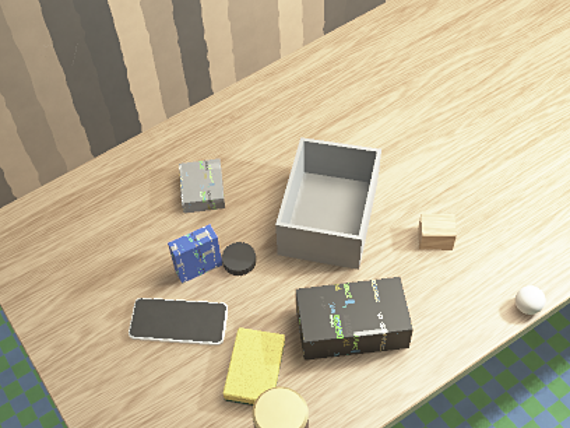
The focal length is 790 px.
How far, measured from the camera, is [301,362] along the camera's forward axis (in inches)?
46.71

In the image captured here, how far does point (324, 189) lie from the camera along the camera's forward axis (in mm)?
1372

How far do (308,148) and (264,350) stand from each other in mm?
362

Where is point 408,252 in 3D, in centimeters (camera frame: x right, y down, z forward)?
(20.0, 6.3, 129.6)

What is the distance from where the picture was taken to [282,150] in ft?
4.691

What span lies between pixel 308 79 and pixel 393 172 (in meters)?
0.274

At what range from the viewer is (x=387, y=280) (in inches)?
47.07

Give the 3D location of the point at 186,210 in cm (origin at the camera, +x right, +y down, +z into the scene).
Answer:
(-16.9, -0.6, 134.7)

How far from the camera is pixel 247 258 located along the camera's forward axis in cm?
127.8

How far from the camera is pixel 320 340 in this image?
3.742ft

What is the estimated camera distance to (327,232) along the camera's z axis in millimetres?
1218

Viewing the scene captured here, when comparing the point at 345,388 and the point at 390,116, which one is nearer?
the point at 345,388

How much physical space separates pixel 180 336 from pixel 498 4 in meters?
0.944

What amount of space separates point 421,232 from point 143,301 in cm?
45.9

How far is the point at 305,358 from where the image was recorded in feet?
3.884
